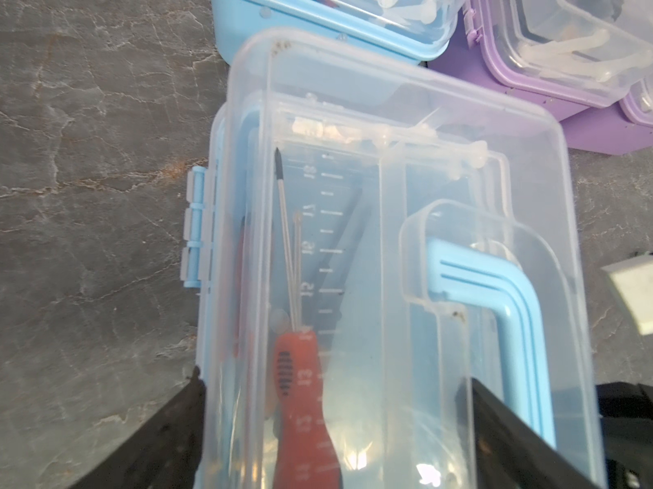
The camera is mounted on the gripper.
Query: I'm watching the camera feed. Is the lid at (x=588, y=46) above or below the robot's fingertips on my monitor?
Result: above
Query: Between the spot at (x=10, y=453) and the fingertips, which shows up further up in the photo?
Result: the fingertips
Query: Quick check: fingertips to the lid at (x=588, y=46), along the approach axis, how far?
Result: about 172 millimeters
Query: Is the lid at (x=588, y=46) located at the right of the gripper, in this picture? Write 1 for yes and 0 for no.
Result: 1
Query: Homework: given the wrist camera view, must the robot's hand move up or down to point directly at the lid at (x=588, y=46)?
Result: up
